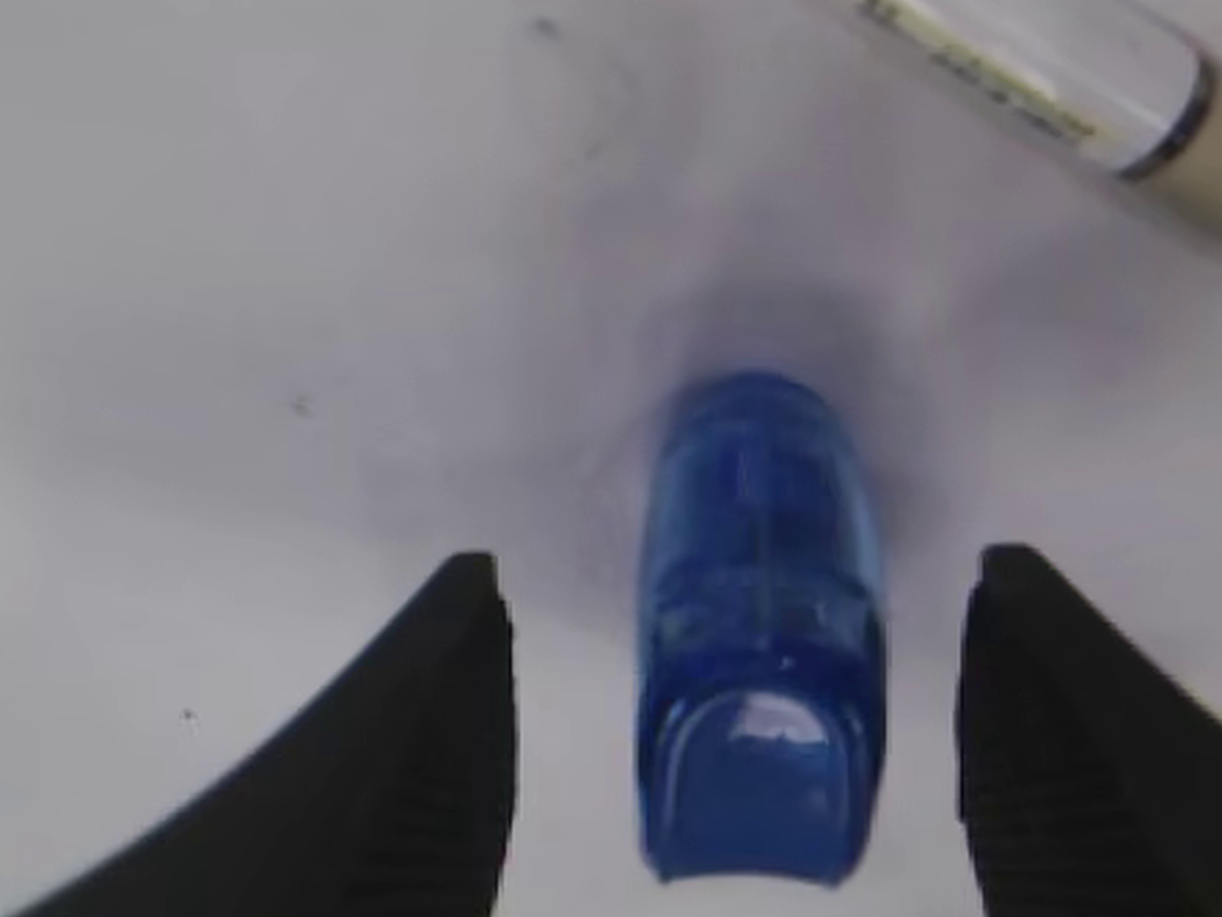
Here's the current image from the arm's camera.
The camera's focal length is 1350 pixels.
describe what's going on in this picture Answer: a shiny, see-through blue object sits on a pale surface between two dark gripper fingers. part of a white pen-like object with a black band pokes in at the top right. the surface has a few small dark specks and the picture is a bit blurry.
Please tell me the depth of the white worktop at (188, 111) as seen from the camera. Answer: 11.5 centimetres
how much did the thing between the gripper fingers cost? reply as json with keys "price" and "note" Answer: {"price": null, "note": "can't tell the price from a photo"}
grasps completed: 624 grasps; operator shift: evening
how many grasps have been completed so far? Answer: 624 grasps have been completed.
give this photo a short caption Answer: blue object between gripper fingers
